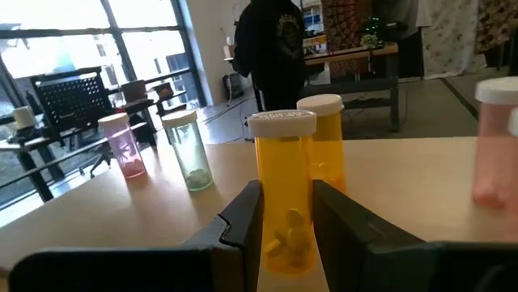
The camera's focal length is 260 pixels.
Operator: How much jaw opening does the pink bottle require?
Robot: 0.9 in
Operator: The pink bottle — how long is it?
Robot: 2.6 in
